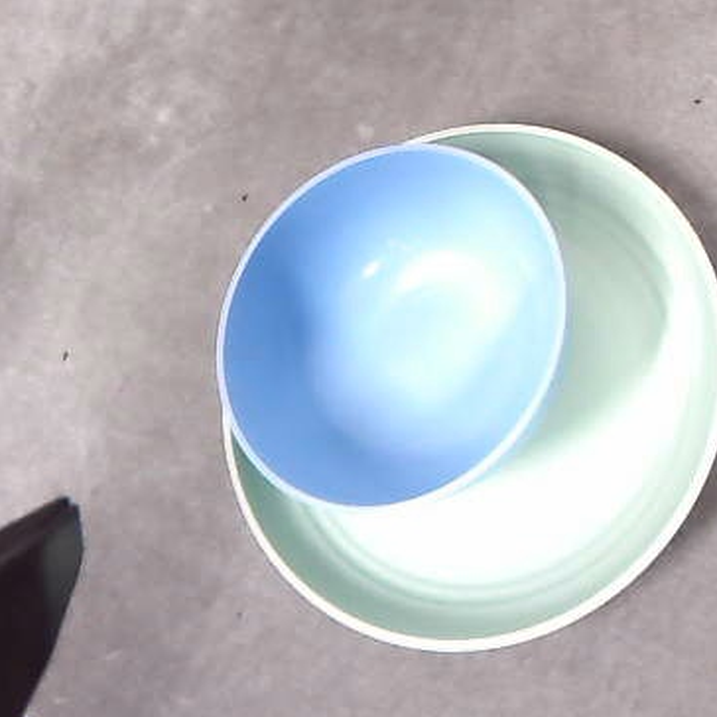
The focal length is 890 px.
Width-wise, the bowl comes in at 12.6 cm.
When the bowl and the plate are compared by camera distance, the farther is the bowl.
